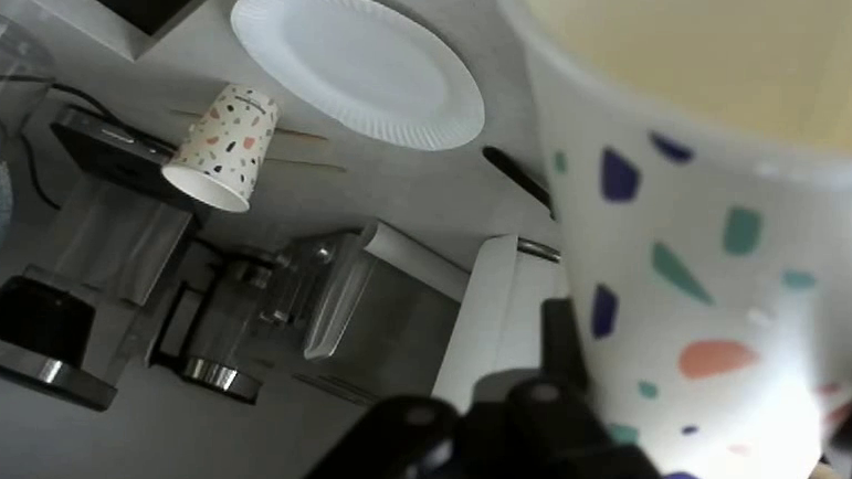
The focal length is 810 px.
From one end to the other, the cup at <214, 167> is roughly 0.124 m.
